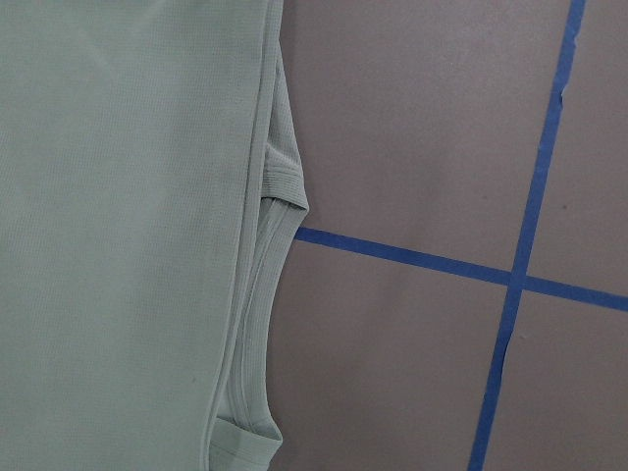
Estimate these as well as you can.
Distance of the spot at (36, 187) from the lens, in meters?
0.326
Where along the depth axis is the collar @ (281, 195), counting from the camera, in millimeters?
315
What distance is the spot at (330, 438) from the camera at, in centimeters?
31.7
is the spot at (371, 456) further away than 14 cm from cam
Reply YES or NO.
YES
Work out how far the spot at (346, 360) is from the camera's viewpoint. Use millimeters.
318
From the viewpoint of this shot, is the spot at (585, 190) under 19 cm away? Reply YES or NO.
NO
